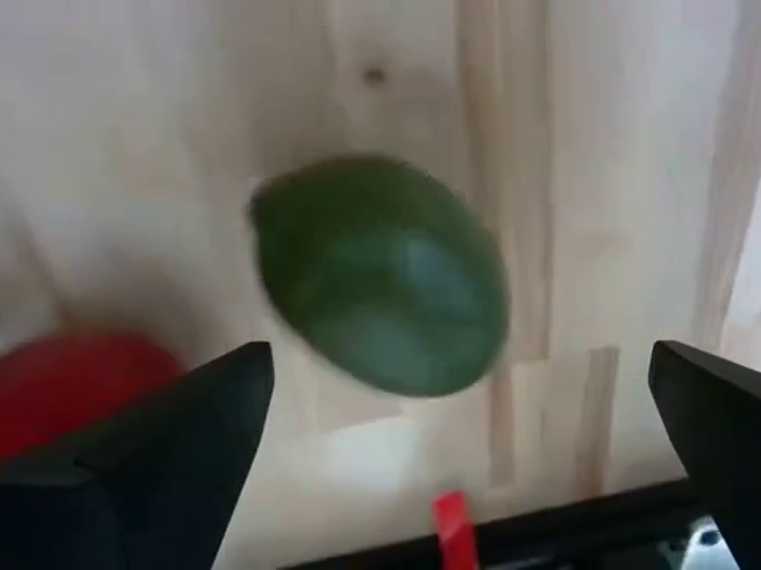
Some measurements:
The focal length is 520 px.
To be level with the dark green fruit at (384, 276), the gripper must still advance 1.0 cm.
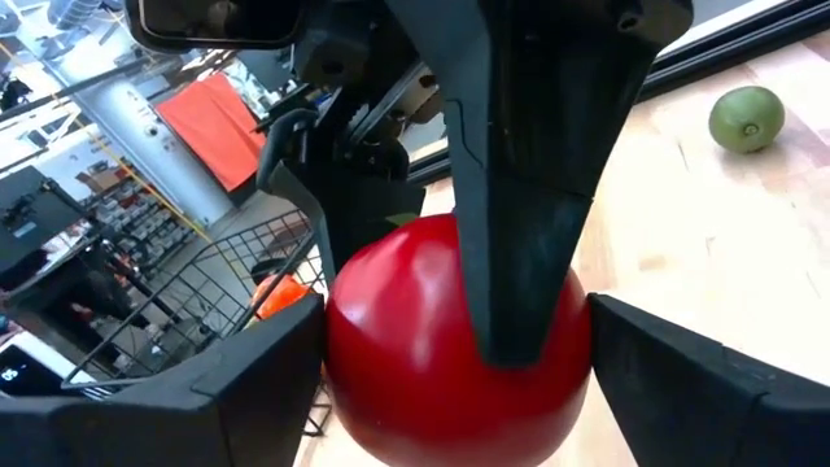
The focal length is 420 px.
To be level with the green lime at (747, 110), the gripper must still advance 23.6 cm.
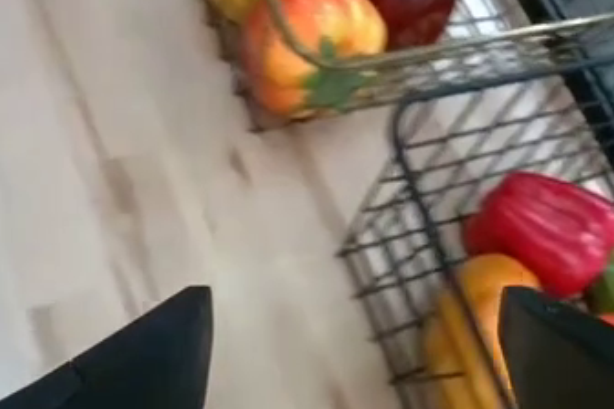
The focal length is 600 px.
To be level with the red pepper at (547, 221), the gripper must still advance 21.1 cm.
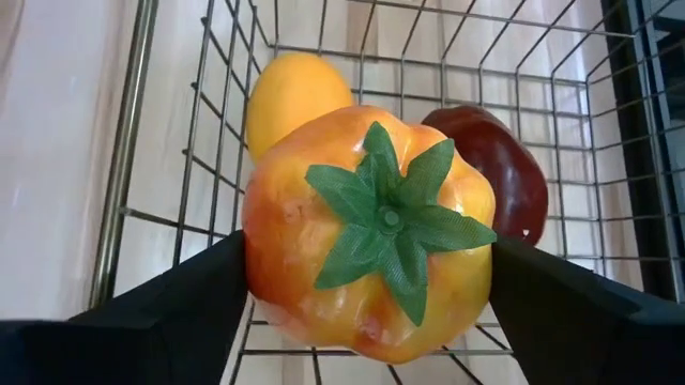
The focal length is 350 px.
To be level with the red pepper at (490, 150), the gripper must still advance 6.0 cm.
